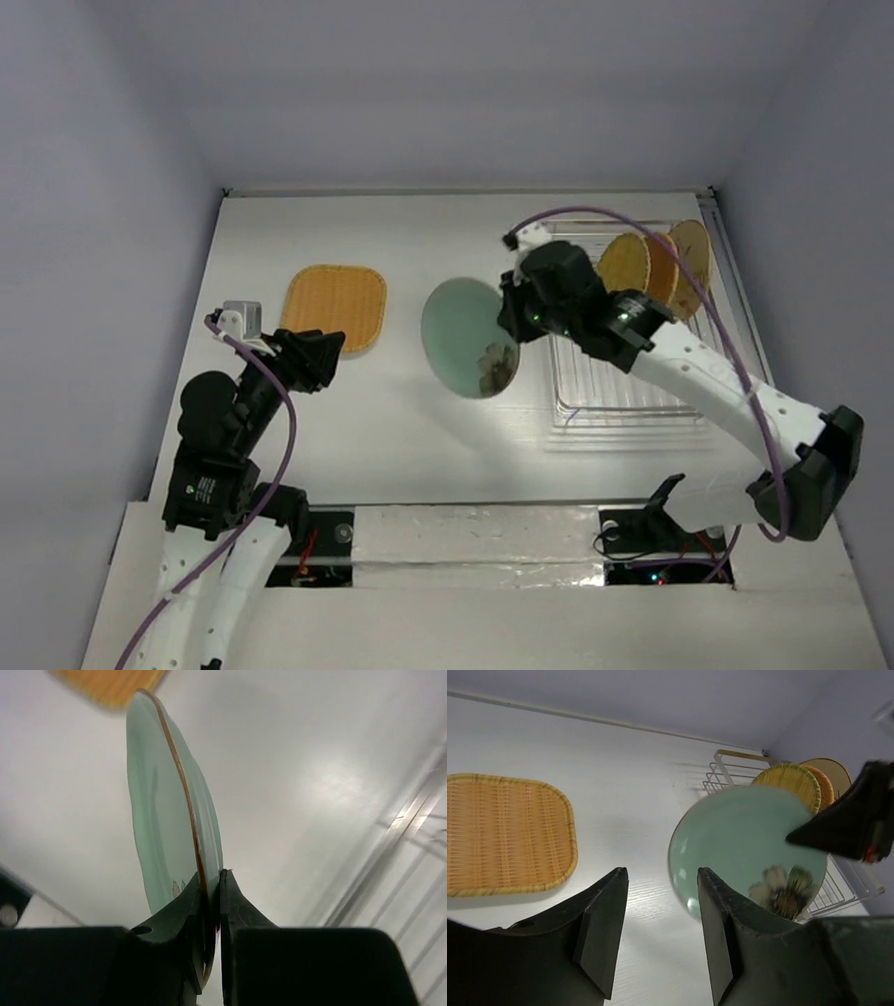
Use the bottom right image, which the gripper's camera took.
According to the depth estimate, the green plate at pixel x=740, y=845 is 35 cm from the camera.
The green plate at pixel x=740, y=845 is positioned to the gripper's right.
